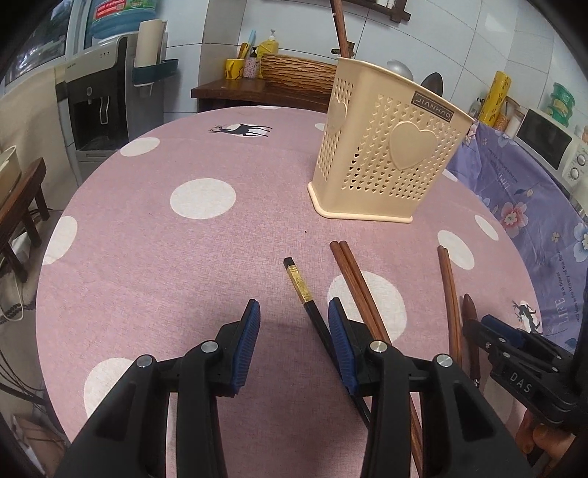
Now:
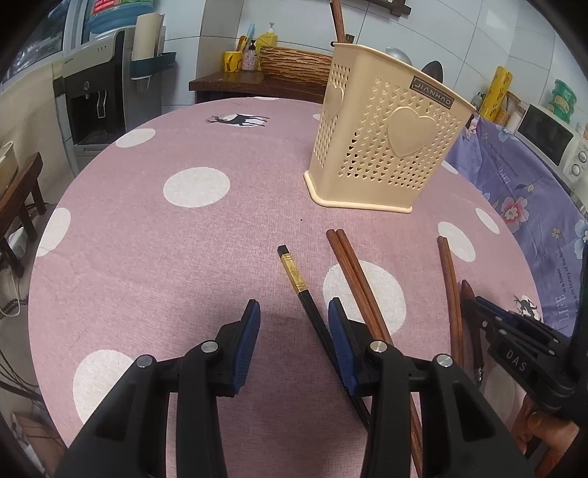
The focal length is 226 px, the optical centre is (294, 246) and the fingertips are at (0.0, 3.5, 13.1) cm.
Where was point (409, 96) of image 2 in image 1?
[411, 110]
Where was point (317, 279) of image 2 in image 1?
[321, 290]
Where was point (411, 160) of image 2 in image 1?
[412, 173]
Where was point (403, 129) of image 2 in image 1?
[404, 143]
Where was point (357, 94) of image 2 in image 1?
[360, 110]
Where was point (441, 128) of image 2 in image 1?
[440, 140]
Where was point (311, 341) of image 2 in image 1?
[316, 348]
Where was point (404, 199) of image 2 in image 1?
[405, 210]
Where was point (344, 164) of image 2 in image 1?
[347, 177]
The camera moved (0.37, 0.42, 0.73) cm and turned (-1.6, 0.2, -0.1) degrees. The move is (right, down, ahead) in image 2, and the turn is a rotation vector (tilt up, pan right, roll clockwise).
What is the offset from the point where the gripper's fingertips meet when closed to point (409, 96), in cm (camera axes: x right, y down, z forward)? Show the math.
Match in image 1: (411, 110)
Lens distortion: too large to triangulate
Estimated depth ~ 13.2 cm
Right of the camera ~ 9.1 cm
Down from the camera ~ -12.0 cm
From the fingertips = (right, down, depth) - fingertips = (9.1, -12.0, 13.2) - (0.0, 3.5, 13.1) = (9.1, -15.5, 0.1) cm
Between the fingers? no
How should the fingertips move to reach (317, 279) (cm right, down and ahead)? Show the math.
Match in image 1: (321, 290)
Lens distortion: small
Without the rotation = (321, 290) rotated by (1.6, -0.2, 0.1) degrees = (320, 284)
Disparity in y = 284 - 279 = 5 px, too small to triangulate
Estimated depth ~ 16.4 cm
Right of the camera = (x - centre x) * depth / focal length = (317 - 294) * 16.4 / 226 = 1.7 cm
Down from the camera = (y - centre y) * depth / focal length = (279 - 246) * 16.4 / 226 = 2.4 cm
From the fingertips = (right, down, depth) - fingertips = (1.7, 2.4, 16.4) - (0.0, 3.5, 13.1) = (1.7, -1.1, 3.3) cm
Between the fingers? no
